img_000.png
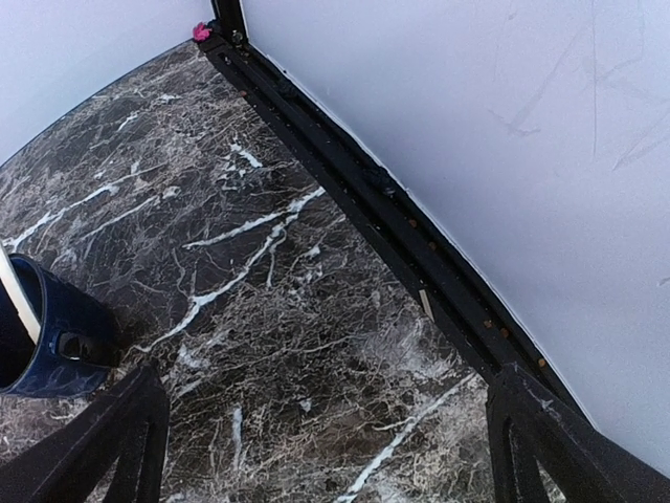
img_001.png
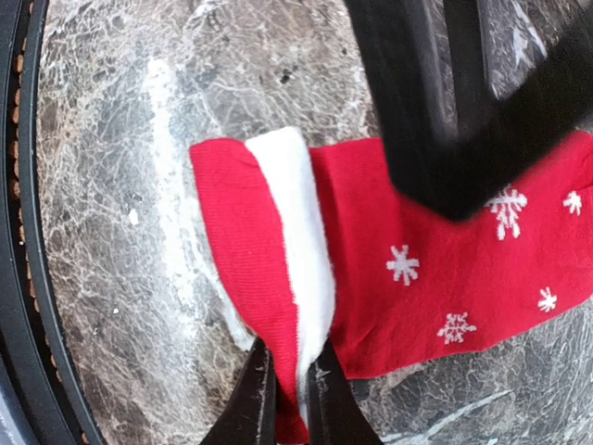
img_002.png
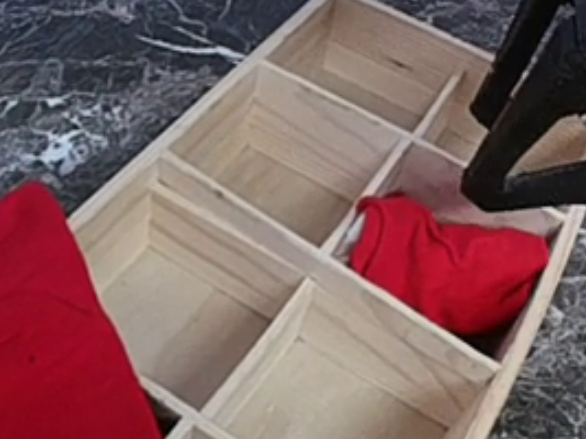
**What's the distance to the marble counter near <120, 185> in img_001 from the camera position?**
About 9.5 cm from the camera.

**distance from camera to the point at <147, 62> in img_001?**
The point at <147, 62> in img_001 sits about 9.3 cm away.

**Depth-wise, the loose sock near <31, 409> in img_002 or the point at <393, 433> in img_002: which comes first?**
The closer one is the loose sock near <31, 409> in img_002.

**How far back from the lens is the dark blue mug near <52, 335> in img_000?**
That's 15.8 cm.

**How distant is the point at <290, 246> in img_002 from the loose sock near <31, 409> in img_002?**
Best guess: 10.6 cm.

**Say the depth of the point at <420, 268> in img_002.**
About 28.2 cm from the camera.

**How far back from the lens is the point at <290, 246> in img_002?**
Approximately 26.8 cm.

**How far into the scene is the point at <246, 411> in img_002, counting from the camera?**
27.5 cm or so.

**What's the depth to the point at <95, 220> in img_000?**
Depth: 27.7 cm.

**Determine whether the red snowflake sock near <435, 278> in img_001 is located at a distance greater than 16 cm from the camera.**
Nope.

